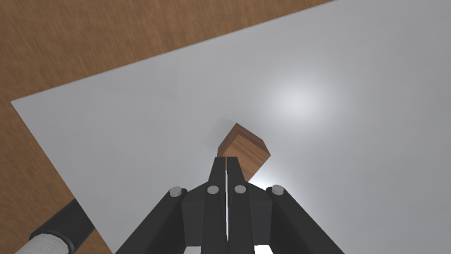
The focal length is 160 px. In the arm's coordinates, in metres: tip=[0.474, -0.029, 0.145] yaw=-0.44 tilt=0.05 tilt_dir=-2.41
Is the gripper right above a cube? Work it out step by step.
Cube: pixel (244, 150)
Going straight down, the gripper lands at: (227, 112)
Offset right in the image ≈ 0.023 m
Offset up in the image ≈ -0.040 m
Image right, in the arm's axes = (cos(yaw), sin(yaw)) = (cos(-0.44), sin(-0.44)) = (0.905, -0.426)
Image up, in the arm's axes = (-sin(yaw), cos(yaw)) = (0.426, 0.905)
Move = offset right × image right + offset up × image up = 0.023 × (0.905, -0.426) + (-0.040) × (0.426, 0.905) = (0.004, -0.046) m
Goal = tip + move = (0.474, -0.029) + (0.004, -0.046) = (0.478, -0.075) m
Distance to move = √(0.004² + (-0.046)²) = 0.046 m
Lined up (within 0.02 m)? 0.046 ≥ 0.02, so no
